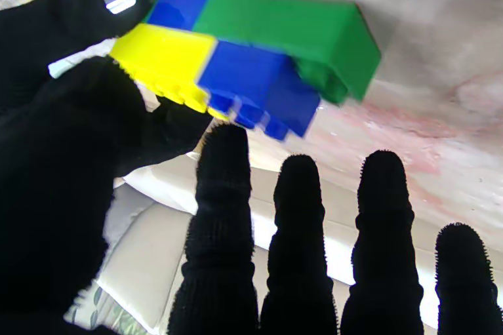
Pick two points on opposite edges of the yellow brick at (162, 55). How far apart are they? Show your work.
True size ≈ 2.6 cm
Edges: (156, 93), (168, 28)
Size in pixels = √((168 − 156)² + (93 − 28)²) = 66 px
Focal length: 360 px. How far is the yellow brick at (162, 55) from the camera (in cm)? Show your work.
Depth = focal length × true size ÷ size in pixels = 360 × 2.6 ÷ 66 = 14.2 cm
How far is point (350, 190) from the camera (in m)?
0.559
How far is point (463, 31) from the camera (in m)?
0.098
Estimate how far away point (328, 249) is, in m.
0.548
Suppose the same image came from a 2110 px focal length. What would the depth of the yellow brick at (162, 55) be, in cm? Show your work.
Depth = focal length × true size ÷ size in pixels = 2110 × 2.6 ÷ 66 = 83.1 cm
